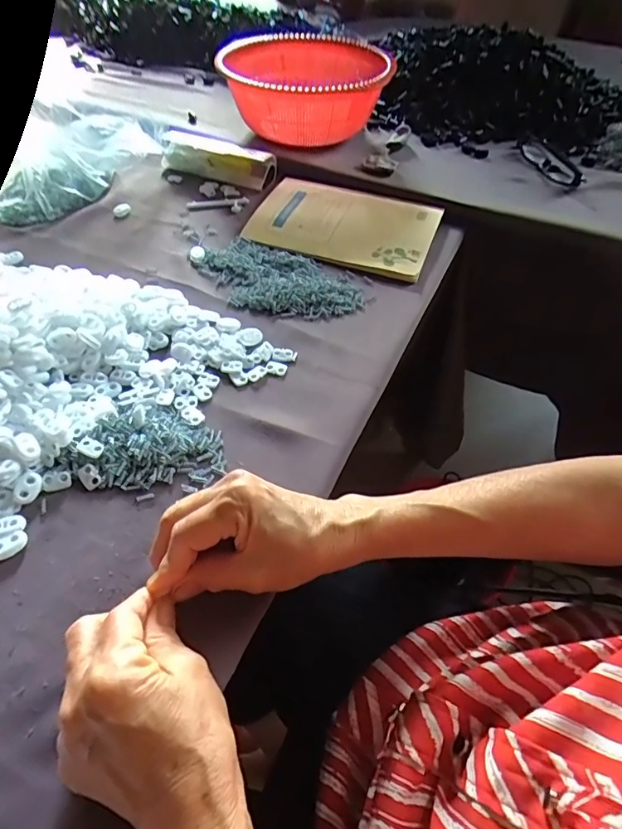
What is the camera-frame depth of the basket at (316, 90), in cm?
67.5
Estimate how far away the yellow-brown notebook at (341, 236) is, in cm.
56.6
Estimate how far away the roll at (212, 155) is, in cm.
63.0
